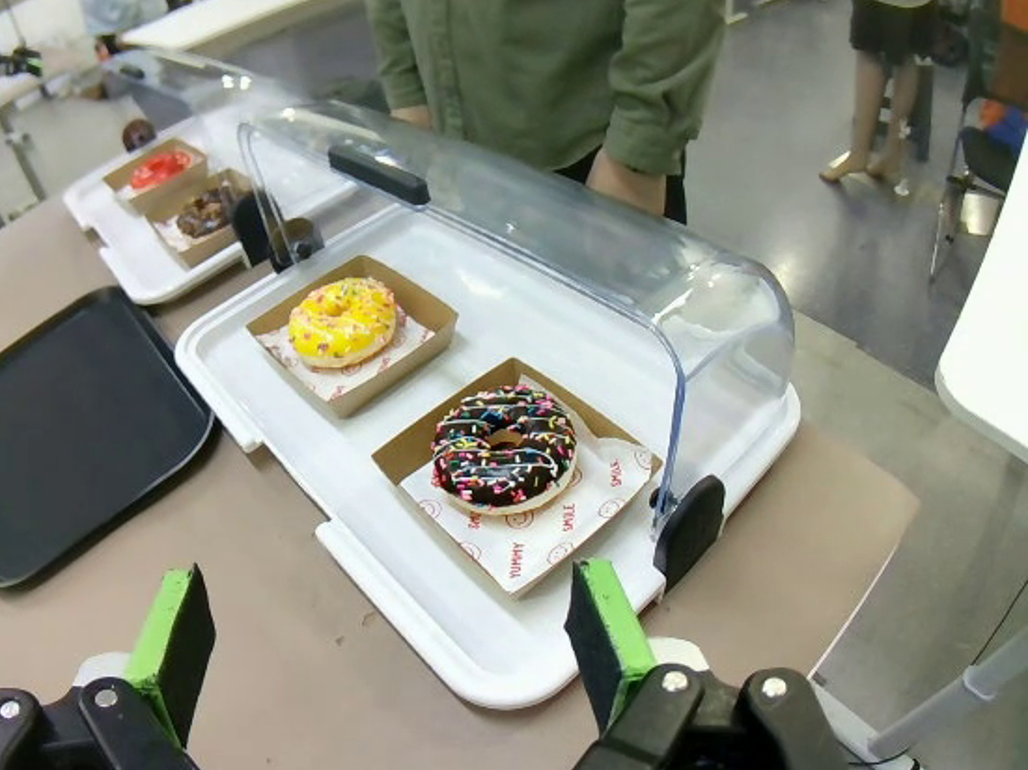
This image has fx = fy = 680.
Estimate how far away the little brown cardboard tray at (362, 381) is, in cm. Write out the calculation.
Real size ~ 12.9 cm
Edges: (288, 376), (421, 287)
Size in pixels = sqrt((421 - 288)**2 + (376 - 287)**2) = 160 px
Distance = focal length * real size / size in pixels = 680 * 12.9 / 160 = 54.8 cm
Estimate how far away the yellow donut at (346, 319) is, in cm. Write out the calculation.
Real size ~ 8.5 cm
Edges: (292, 340), (395, 306)
Size in pixels = sqrt((395 - 292)**2 + (340 - 306)**2) = 108 px
Distance = focal length * real size / size in pixels = 680 * 8.5 / 108 = 53.5 cm
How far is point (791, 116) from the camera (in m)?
2.19
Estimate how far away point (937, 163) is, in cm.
172.8
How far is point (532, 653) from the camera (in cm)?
35.7
